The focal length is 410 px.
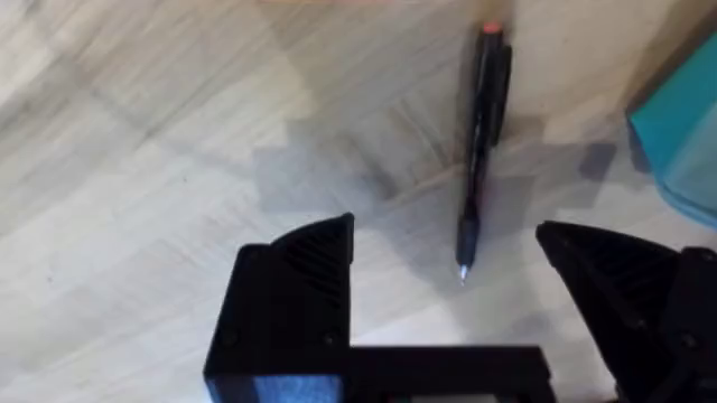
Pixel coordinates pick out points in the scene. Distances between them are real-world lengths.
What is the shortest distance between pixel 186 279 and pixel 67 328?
3.83 inches

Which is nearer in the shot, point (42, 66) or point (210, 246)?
point (42, 66)

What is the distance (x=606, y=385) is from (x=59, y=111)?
0.406 m

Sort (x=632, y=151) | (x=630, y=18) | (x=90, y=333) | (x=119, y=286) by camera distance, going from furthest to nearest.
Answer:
(x=90, y=333)
(x=119, y=286)
(x=632, y=151)
(x=630, y=18)

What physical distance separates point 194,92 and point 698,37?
228mm

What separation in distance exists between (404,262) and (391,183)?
5.7cm

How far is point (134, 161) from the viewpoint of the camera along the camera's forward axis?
0.205 metres

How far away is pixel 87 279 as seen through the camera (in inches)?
9.73

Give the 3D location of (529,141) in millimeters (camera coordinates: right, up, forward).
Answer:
(88, 32, 206)

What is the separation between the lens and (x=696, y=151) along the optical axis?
0.172m

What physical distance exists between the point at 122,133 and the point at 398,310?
0.621ft

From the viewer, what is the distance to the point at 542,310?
0.896 ft

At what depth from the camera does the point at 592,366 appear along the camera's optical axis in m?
0.308

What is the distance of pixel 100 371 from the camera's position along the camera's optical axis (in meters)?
0.296

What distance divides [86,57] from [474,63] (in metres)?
0.171

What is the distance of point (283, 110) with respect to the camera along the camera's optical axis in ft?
0.635

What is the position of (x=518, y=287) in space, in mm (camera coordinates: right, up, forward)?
(104, -52, 261)

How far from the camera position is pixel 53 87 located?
184 millimetres

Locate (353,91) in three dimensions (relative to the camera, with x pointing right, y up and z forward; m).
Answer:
(-0.001, 0.053, 0.190)

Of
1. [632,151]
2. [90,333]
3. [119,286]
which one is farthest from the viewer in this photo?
[90,333]

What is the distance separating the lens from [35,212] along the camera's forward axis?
0.220 meters

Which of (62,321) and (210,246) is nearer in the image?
(210,246)

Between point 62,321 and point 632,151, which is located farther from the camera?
point 62,321
